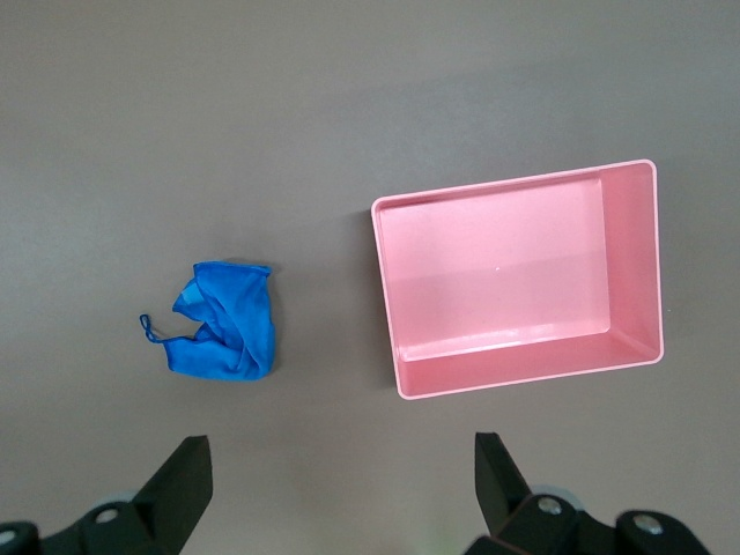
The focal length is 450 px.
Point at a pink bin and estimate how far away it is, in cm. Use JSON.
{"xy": [520, 280], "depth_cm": 61.2}
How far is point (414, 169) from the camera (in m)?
0.590
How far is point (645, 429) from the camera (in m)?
0.656
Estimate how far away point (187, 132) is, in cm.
58.0
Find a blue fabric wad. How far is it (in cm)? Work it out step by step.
Location: (232, 347)
Opposite edges: (207, 261), (207, 378)
Apparent span = 378 - 261 = 117 px
True span ~ 16.3 cm
Distance = focal length * true span / apparent span = 450 * 16.3 / 117 = 62.7 cm
